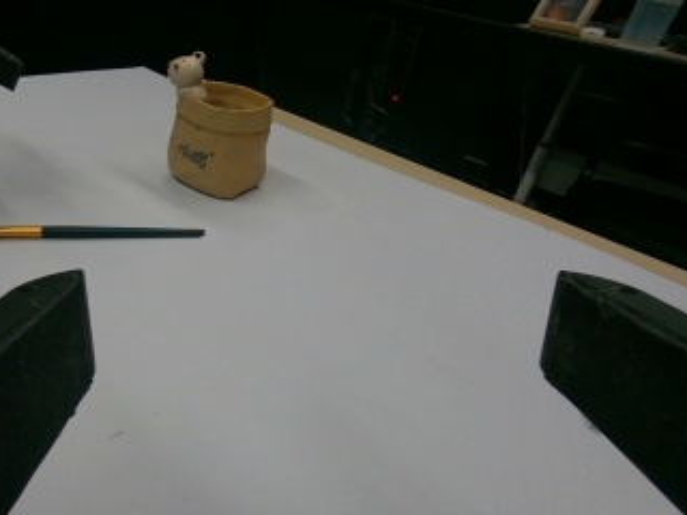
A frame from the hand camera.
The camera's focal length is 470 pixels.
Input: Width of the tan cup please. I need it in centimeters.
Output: 7.8 centimeters
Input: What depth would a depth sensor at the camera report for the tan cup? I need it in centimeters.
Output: 35.4 centimeters
